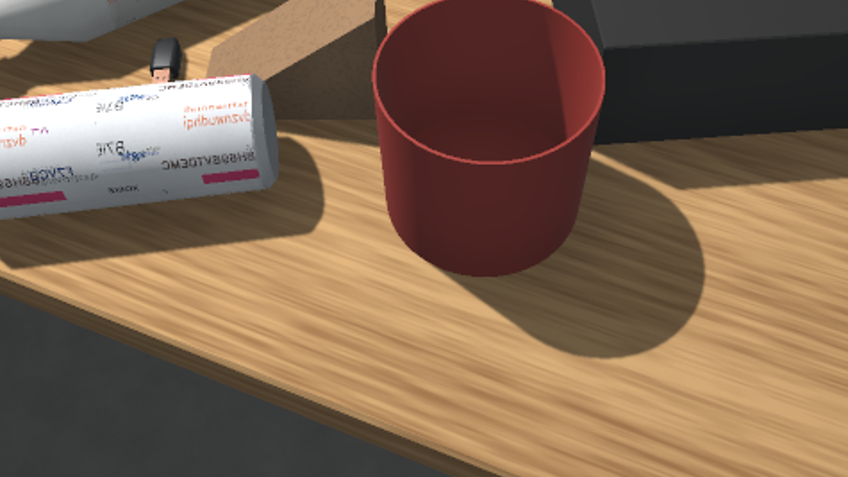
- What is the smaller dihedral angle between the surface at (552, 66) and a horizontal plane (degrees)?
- 90°
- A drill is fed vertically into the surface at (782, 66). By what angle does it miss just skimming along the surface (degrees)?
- 0°
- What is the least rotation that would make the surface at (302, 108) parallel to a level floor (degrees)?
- 90°
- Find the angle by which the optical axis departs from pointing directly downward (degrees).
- 32°
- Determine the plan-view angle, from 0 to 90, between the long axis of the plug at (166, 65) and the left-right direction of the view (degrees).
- 86°
